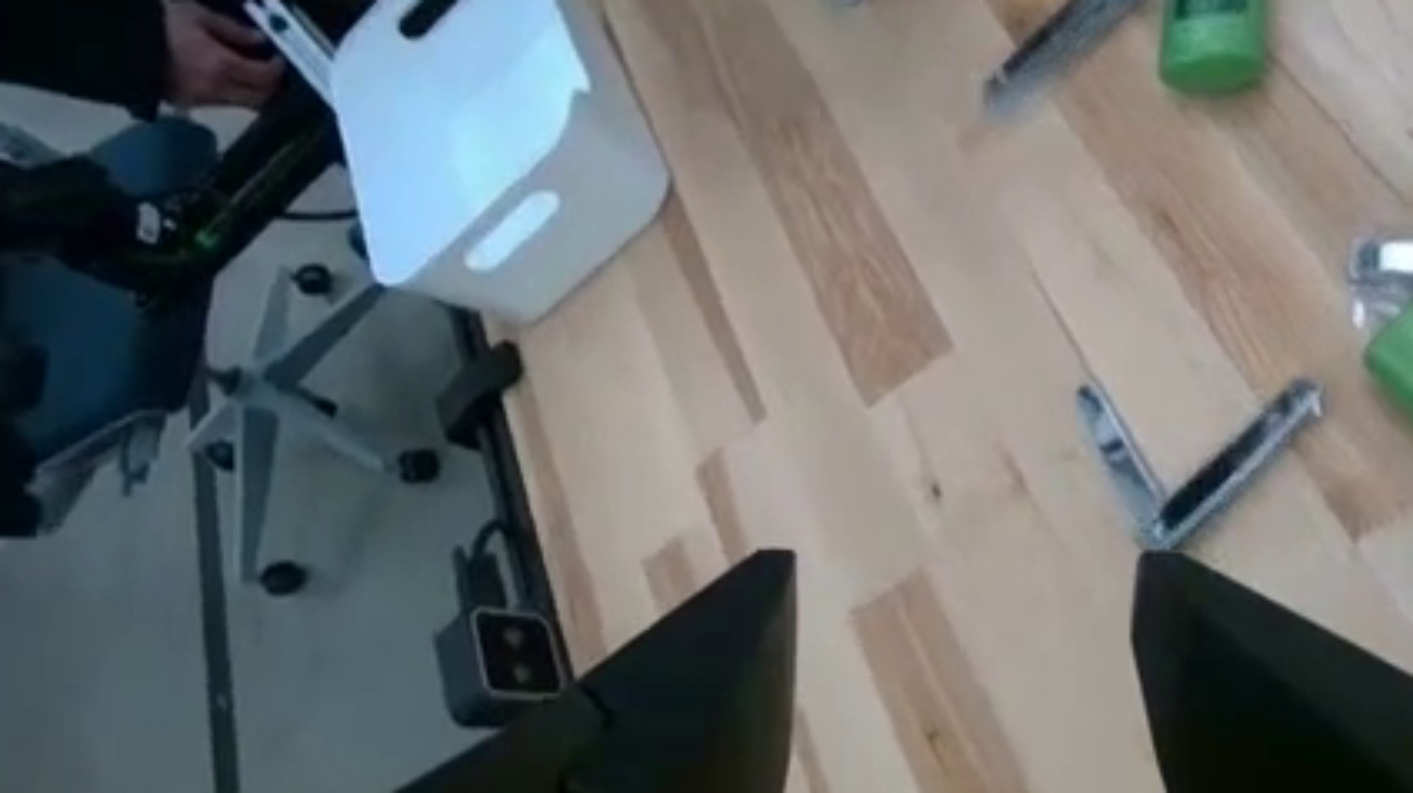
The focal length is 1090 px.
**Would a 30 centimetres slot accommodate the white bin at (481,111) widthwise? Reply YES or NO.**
YES

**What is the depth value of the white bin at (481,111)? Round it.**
Around 65 centimetres

